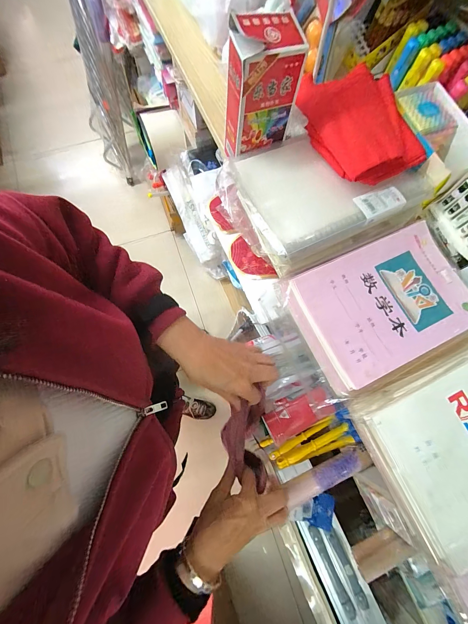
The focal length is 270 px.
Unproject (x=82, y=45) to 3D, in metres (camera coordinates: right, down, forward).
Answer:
(-0.661, -1.160, 1.163)

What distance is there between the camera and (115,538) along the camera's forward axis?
206 mm

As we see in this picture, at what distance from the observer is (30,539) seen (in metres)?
0.16

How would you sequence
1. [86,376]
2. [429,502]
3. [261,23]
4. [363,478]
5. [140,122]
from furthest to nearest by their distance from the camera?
[140,122] > [363,478] > [261,23] > [429,502] > [86,376]

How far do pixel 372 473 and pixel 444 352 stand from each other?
1.187ft

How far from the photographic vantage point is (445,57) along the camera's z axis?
477 millimetres

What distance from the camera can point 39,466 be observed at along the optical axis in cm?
15.8

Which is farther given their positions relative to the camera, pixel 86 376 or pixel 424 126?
pixel 424 126

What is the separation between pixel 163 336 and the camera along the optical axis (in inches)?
12.61

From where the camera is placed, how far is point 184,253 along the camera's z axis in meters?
1.55

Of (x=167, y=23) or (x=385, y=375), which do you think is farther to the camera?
(x=167, y=23)

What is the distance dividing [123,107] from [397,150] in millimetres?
1861

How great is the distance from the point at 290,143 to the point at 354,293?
287mm

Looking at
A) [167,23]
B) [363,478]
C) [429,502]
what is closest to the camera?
[429,502]

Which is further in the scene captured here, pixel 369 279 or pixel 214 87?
pixel 214 87

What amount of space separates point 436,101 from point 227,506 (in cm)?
71.7

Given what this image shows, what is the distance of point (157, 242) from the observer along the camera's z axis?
5.375ft

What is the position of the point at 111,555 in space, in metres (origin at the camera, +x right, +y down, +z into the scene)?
(-0.091, 0.181, 0.199)

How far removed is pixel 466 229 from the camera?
45.1 centimetres

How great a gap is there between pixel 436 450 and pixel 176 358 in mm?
336

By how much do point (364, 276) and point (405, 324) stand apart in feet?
0.31

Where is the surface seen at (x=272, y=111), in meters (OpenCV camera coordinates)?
(0.060, -0.314, 0.417)

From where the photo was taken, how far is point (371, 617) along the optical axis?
64.9 cm
